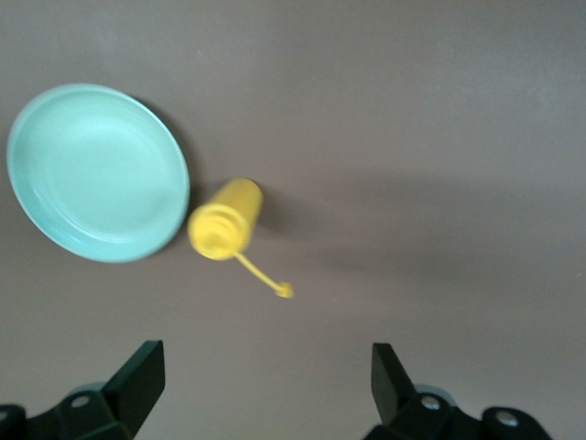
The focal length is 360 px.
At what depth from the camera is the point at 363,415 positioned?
1.719 ft

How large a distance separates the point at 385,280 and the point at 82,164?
0.395 m

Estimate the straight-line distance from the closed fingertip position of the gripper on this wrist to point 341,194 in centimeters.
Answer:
28.3

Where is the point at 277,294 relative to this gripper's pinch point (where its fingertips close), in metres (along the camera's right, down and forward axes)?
(-0.012, 0.036, 0.302)

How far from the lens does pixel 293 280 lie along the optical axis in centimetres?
45.9

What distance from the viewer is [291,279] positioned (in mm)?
458

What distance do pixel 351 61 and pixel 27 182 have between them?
0.394m

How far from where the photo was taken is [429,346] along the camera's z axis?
487 millimetres

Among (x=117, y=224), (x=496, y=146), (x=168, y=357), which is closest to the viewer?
(x=496, y=146)

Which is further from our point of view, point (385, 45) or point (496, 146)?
point (496, 146)

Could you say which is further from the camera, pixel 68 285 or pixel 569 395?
pixel 569 395

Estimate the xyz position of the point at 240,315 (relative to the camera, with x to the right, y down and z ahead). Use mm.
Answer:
(-74, 126, 476)

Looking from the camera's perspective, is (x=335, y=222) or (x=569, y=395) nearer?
(x=335, y=222)

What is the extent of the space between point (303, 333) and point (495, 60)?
0.399m

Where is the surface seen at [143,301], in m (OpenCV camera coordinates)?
(-0.203, 0.106, 0.471)

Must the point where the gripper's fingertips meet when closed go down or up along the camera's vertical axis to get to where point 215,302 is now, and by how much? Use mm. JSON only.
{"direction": "down", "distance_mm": 47}

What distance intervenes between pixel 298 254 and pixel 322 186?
0.299 ft

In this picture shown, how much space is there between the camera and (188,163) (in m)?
0.417

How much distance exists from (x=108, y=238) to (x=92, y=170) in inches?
3.34

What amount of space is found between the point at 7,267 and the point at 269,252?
0.345m

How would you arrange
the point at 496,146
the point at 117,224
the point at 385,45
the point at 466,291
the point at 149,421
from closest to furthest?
1. the point at 385,45
2. the point at 496,146
3. the point at 117,224
4. the point at 466,291
5. the point at 149,421

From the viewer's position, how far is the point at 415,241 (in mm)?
441

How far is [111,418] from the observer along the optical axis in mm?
102

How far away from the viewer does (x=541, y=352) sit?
490mm

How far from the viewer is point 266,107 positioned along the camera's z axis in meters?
0.397

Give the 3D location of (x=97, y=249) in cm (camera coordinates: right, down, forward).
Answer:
(-24.2, 3.4, 43.1)

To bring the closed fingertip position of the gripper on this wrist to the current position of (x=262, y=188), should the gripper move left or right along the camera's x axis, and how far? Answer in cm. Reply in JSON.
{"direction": "left", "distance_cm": 2.9}
